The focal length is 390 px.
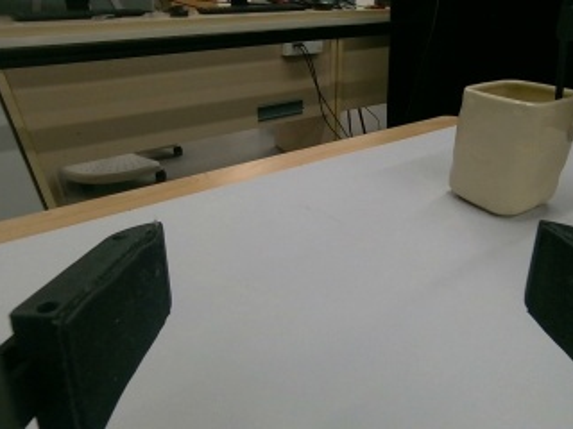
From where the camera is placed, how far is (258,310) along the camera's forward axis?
0.263m

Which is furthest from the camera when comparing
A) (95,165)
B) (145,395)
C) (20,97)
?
(95,165)

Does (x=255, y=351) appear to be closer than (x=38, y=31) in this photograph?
Yes

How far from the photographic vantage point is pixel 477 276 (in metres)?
0.282

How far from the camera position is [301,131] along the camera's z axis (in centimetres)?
187.8

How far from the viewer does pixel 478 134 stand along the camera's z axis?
33.7 centimetres

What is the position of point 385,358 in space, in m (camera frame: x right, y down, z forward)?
(0.058, 0.084, 0.223)

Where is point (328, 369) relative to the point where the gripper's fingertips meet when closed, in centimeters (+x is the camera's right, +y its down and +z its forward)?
(0.9, 8.0, 10.6)

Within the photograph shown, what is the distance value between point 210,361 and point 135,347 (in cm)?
16.1

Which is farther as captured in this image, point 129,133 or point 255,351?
point 129,133

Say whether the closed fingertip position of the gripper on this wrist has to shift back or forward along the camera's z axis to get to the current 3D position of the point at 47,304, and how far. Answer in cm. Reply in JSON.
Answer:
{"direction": "back", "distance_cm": 5.1}

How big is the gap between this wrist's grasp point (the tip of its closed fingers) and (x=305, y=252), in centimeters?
20.8

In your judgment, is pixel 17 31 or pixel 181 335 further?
pixel 17 31

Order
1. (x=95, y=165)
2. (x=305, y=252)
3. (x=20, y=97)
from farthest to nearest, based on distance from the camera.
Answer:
(x=95, y=165), (x=20, y=97), (x=305, y=252)

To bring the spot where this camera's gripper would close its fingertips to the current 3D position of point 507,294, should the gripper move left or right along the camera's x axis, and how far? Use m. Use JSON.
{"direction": "right", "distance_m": 0.140}

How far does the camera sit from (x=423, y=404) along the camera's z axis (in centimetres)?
19.6

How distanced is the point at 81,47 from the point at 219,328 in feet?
3.031

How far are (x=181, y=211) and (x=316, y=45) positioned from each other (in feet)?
4.250

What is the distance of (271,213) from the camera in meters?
0.377

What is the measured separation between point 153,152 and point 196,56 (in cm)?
91.7

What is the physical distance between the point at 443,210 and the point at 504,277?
104 mm

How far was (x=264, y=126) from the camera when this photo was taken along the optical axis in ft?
5.108

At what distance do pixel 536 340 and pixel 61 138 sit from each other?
1.361 metres

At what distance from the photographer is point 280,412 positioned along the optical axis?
0.651 feet

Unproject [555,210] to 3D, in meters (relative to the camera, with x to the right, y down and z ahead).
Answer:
(0.259, -0.004, 0.360)

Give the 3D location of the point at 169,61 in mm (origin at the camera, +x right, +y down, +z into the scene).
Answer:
(-380, -498, 1280)

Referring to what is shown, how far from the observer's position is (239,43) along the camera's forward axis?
1.089 m
